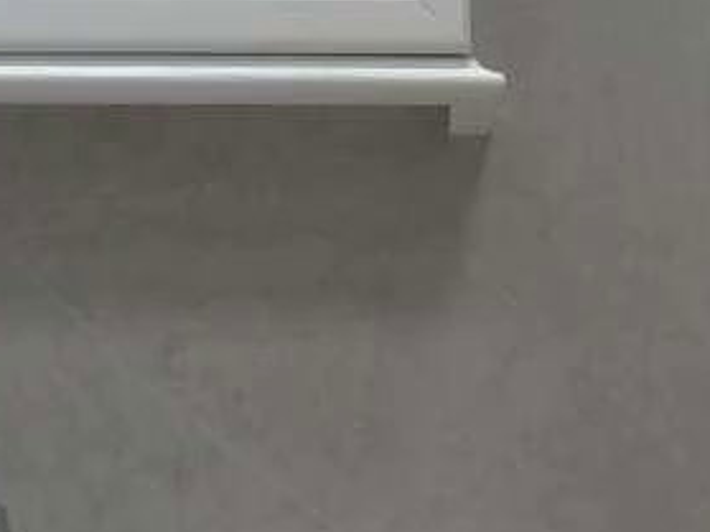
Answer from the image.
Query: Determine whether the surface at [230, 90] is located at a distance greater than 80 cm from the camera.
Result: no
